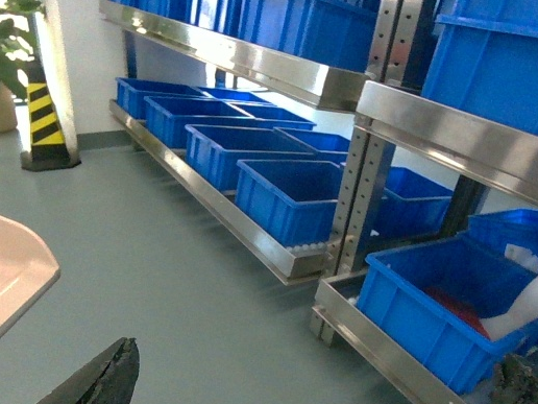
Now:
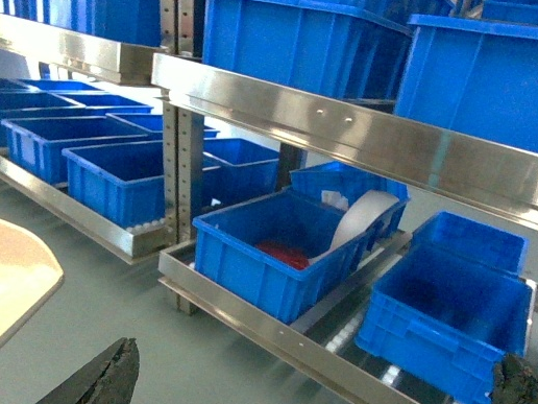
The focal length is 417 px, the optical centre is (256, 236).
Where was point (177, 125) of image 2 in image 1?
[365, 154]
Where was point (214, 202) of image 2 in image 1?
[373, 233]
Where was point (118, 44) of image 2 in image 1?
[325, 67]
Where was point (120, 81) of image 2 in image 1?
[317, 104]
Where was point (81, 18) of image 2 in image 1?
[291, 39]
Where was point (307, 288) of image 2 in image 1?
[492, 361]
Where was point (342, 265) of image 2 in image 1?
[528, 339]
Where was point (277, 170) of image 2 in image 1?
[446, 209]
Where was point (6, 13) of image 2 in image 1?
[215, 30]
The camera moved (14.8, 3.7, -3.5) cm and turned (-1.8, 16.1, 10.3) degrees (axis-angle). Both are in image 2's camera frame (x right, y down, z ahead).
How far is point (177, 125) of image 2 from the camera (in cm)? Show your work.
Same point in image 1: (365, 154)
Lens distortion: small
Without the rotation = (365, 154) rotated by (1.8, -16.1, -10.3) degrees = (229, 135)
Parallax in x = 229 - 177 = 52 px
Pixels from centre = 229 - 256 = -27 px
Depth = (focal length · move right - pixels from centre · move ahead) / parallax = (417 · 14.8 - (-27) · (-3.5)) / 52 = (6171.6 - 94.5) / 52 = 6077.1 / 52 = 116.9 cm
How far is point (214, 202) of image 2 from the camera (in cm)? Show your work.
Same point in image 1: (373, 233)
Lens distortion: small
Without the rotation = (373, 233) rotated by (1.8, -16.1, -10.3) degrees = (250, 210)
Parallax in x = 250 - 214 = 36 px
Pixels from centre = 250 - 256 = -6 px
Depth = (focal length · move right - pixels from centre · move ahead) / parallax = (417 · 14.8 - (-6) · (-3.5)) / 36 = (6171.6 - 21) / 36 = 6150.6 / 36 = 170.9 cm
